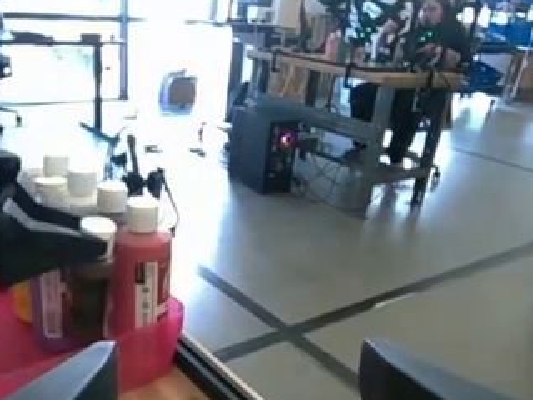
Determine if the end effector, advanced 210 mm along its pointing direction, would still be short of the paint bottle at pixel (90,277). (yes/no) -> yes
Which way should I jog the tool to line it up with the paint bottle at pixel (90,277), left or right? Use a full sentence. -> Aligning the TCP with the paint bottle at pixel (90,277) requires a shift to the left.
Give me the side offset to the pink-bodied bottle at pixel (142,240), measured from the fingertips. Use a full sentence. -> To line the gripper up with the pink-bodied bottle at pixel (142,240), it needs to move 58 mm left.
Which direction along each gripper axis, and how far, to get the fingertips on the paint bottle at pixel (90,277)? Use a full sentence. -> Using the gripper's own axes, the move from the fingertips to the paint bottle at pixel (90,277) is 110 mm left, 119 mm down and 363 mm forward.
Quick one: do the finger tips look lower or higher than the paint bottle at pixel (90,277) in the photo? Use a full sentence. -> The finger tips are lower in the photo.
